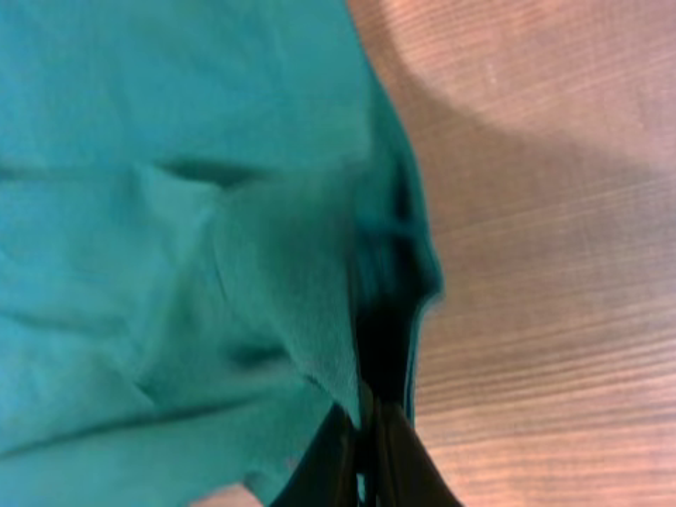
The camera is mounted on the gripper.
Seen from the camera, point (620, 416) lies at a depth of 177 mm.
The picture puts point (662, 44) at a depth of 155 mm.
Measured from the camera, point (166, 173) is 251 mm away.
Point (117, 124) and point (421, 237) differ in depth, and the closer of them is point (421, 237).
